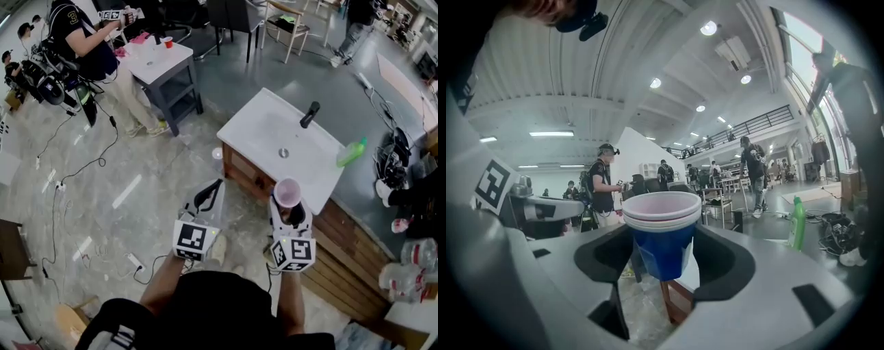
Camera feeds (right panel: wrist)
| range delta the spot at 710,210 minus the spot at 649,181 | 2.1 ft |
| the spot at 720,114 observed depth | 17.2 ft |
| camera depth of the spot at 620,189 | 3.7 ft |
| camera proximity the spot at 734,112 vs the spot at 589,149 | The spot at 589,149 |
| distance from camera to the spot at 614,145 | 10.3 ft |
